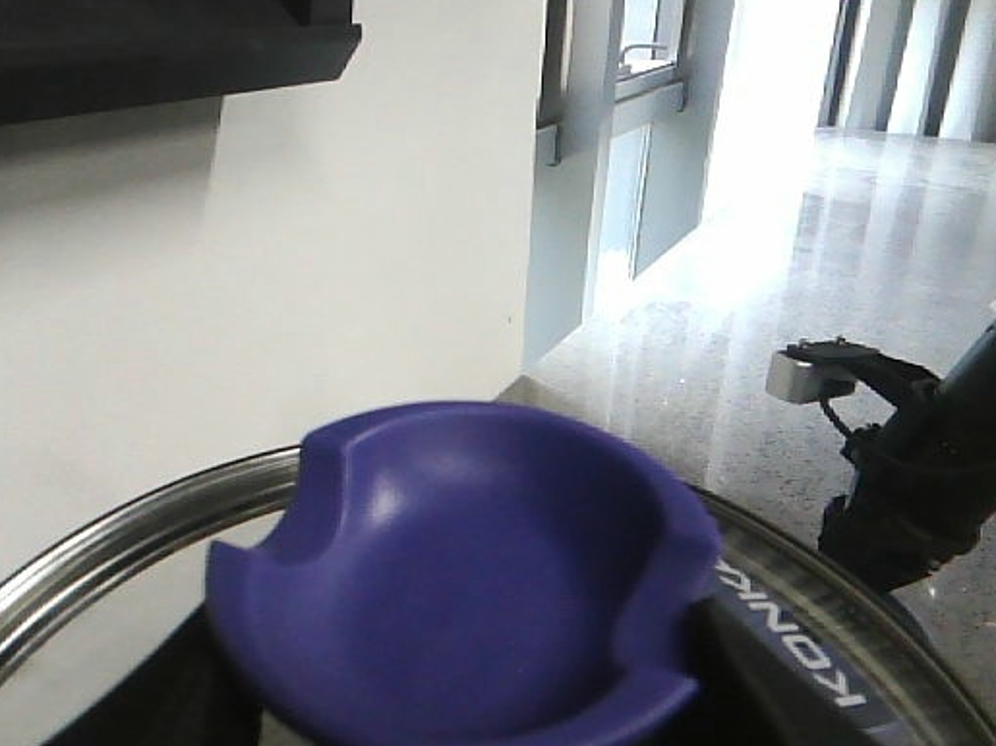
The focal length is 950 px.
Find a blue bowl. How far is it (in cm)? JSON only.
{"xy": [478, 574], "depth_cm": 12.4}
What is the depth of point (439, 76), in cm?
62.0
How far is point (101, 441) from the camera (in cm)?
42.5
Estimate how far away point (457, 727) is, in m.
0.10
